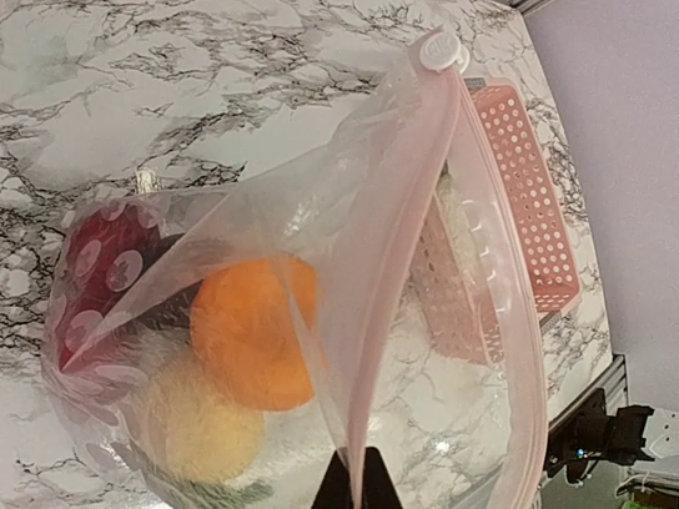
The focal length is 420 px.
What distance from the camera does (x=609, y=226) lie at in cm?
66.3

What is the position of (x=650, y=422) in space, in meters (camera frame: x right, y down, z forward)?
(0.430, 0.237, 0.443)

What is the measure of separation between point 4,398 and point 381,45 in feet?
1.777

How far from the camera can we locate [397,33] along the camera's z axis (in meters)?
0.495

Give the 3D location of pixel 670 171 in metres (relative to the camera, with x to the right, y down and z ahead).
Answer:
(0.552, -0.136, 0.542)

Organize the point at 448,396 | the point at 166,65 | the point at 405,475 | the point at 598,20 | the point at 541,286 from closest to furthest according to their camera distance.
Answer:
the point at 166,65 → the point at 405,475 → the point at 448,396 → the point at 541,286 → the point at 598,20

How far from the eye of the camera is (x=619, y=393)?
2.191 feet

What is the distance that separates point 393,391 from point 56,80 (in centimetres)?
44.5

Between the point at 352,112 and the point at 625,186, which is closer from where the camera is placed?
the point at 352,112

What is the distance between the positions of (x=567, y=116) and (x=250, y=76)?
0.603 metres

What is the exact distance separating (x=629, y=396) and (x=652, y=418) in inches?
10.88

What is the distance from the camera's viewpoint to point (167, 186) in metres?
0.340

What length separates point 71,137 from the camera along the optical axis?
0.301 meters

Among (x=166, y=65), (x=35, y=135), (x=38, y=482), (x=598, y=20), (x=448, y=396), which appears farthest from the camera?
(x=598, y=20)

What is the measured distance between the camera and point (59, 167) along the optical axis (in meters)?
0.294

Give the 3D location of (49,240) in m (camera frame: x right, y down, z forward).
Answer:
(-0.234, -0.010, 0.285)

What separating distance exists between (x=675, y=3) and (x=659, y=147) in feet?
0.835

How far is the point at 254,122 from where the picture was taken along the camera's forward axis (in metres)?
0.385

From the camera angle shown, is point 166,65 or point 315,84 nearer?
point 166,65

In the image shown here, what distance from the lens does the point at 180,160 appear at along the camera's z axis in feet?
1.140

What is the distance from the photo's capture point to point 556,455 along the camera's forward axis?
0.536 m

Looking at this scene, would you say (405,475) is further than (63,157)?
Yes

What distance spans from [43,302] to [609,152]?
83.0 centimetres
